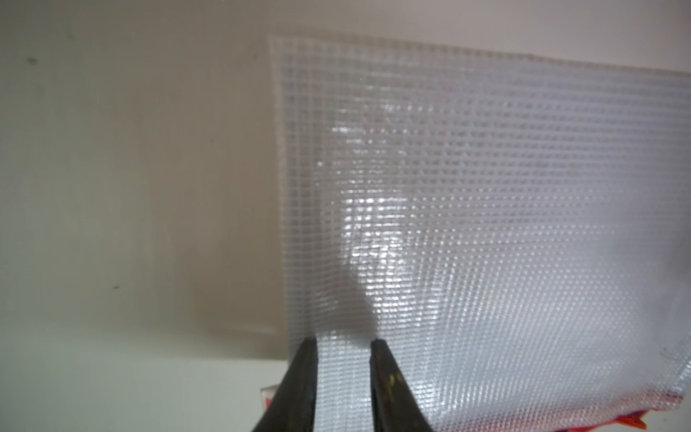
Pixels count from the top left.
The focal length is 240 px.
closer to viewer point <406, 264> vs point <397, 383> ... point <397, 383>
point <75, 200>-point <504, 416> closer to camera ... point <75, 200>
range to point <267, 113> ... 65 mm
distant one of point <617, 358>, point <617, 192> ... point <617, 358>
point <267, 113> distance from point <406, 264> ... 67 mm
d(point <397, 383>, point <617, 358>) ... 141 mm
